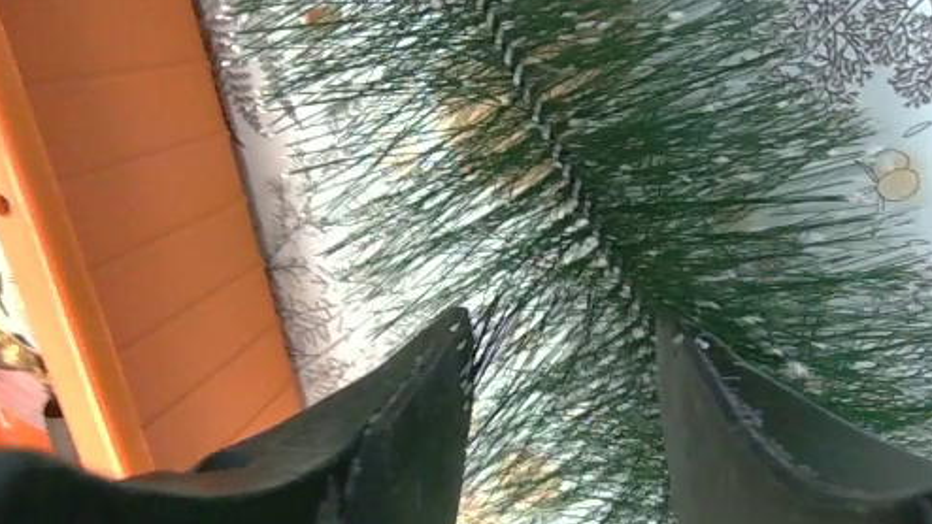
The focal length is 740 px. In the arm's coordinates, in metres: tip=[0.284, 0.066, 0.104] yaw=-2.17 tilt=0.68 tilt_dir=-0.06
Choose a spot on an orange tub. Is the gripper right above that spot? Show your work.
Orange tub: pixel (95, 136)
Where the gripper would land: (678, 216)
Offset right in the picture ≈ -0.151 m
Offset up in the picture ≈ 0.029 m
Picture right, in the arm's axes = (cos(yaw), sin(yaw)) = (cos(-2.17), sin(-2.17)) = (-0.564, -0.826)
Picture up, in the arm's axes = (-sin(yaw), cos(yaw)) = (0.826, -0.564)
Move = offset right × picture right + offset up × picture up = -0.151 × (-0.564, -0.826) + 0.029 × (0.826, -0.564) = (0.109, 0.108) m
Target = tip + move = (0.284, 0.066) + (0.109, 0.108) = (0.393, 0.174) m
Length of the move = √(0.109² + 0.108²) = 0.153 m
Lined up (within 0.02 m)? 0.153 ≥ 0.02, so no
